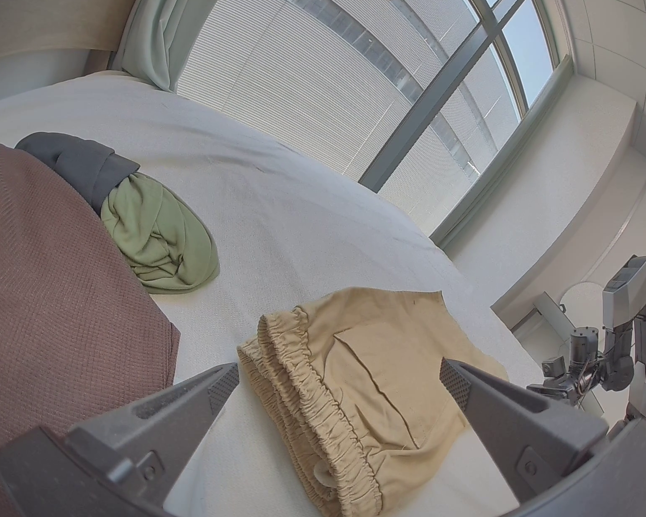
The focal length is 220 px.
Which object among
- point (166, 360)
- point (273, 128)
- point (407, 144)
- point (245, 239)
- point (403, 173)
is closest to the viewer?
point (166, 360)

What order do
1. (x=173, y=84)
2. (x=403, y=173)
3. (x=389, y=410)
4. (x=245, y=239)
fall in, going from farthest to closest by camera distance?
(x=403, y=173), (x=173, y=84), (x=245, y=239), (x=389, y=410)

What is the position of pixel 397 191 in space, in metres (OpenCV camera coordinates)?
(0.580, -0.527, 1.601)

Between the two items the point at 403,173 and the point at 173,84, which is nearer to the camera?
the point at 173,84

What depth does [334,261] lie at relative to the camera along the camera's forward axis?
364mm

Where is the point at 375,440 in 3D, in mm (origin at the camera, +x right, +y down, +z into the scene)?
(34, 125, 118)

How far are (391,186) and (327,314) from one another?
157.3 centimetres

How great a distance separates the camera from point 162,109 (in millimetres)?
436

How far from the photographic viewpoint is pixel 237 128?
2.334 feet

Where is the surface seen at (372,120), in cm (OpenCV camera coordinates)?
(30.8, -88.7, 122.8)

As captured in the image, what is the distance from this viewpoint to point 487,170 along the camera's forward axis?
154.6cm

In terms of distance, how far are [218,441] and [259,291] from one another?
144 mm

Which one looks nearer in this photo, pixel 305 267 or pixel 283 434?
pixel 283 434

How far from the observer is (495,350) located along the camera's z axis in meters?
0.490

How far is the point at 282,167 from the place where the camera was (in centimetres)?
62.4

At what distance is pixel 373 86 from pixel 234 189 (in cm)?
124.7

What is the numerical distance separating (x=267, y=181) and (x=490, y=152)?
2.232 m

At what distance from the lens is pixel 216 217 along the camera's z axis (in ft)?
0.882

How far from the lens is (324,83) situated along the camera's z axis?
3.223 feet

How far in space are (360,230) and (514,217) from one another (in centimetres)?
186.1

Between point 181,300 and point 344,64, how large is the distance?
1.355 metres

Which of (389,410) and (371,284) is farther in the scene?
(371,284)

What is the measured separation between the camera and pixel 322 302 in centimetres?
17.3
